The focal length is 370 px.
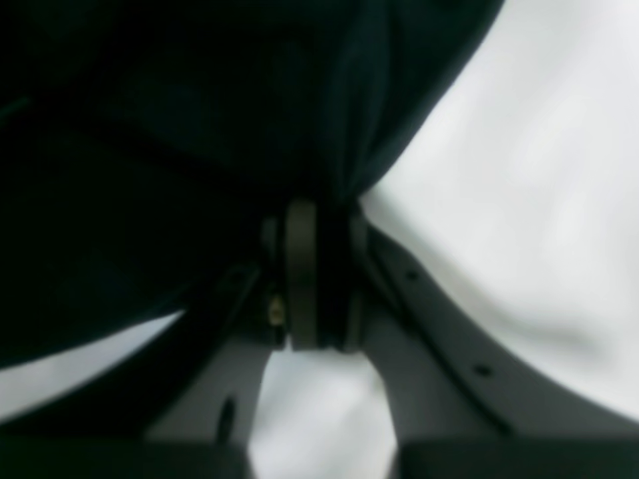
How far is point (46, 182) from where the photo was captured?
0.143m

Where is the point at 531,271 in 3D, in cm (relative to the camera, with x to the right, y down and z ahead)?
(7.1, 1.1, 12.0)

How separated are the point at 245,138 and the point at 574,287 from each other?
12.0 centimetres

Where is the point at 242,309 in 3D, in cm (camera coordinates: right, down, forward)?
(-1.6, 1.4, 7.6)

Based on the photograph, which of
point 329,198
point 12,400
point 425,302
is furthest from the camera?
point 12,400

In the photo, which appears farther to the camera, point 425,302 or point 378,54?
point 378,54

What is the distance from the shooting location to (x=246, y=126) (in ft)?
0.418

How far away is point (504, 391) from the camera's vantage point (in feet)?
0.170

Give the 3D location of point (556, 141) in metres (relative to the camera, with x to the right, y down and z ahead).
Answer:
(0.079, -0.033, 0.120)

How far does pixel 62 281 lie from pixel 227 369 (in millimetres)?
109

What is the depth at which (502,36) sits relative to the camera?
12.6 cm

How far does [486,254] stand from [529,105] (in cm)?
5.3

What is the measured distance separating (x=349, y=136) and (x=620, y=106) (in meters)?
0.089

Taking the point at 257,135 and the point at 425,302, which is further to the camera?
the point at 257,135

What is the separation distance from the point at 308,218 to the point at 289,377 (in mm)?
75

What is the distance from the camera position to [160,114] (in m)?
0.134

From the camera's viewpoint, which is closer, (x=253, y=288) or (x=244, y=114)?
(x=253, y=288)

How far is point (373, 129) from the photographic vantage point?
11.7 cm

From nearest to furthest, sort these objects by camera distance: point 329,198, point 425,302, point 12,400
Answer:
point 425,302 → point 329,198 → point 12,400

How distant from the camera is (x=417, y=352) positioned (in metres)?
0.065

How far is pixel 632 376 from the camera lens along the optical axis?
110 millimetres

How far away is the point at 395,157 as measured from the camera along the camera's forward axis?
0.126 m

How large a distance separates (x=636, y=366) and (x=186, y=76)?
0.583 ft
